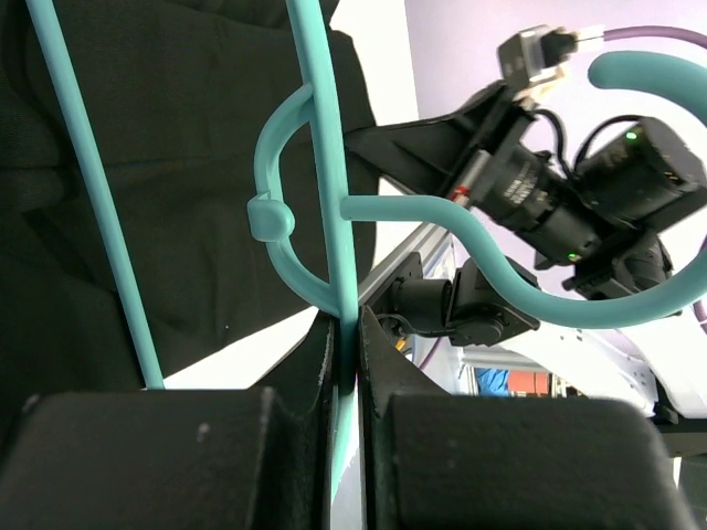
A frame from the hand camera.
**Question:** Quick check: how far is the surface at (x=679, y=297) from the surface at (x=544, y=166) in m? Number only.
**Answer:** 0.248

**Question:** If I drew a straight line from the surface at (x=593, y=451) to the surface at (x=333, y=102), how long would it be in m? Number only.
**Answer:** 0.098

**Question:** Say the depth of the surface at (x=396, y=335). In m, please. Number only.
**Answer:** 0.488

